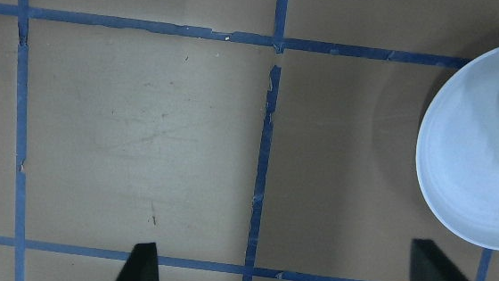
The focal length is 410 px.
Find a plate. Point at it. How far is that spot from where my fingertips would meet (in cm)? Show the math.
Where the fingertips would meet: pixel (280, 250), depth: about 16.0 cm
Plate: pixel (472, 185), depth: about 40.6 cm
Ahead = object depth - fingertip depth = 40.6 - 16.0 = 24.6 cm
Right of the fingertips: about 20.8 cm
Down from the fingertips: about 2.6 cm
Straight-line distance = sqrt(ahead^2 + right^2 + down^2) = sqrt(24.6^2 + 20.8^2 + 2.6^2) = 32.3 cm
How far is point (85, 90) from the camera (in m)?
0.399
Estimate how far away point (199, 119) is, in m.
0.403
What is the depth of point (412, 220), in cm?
42.0
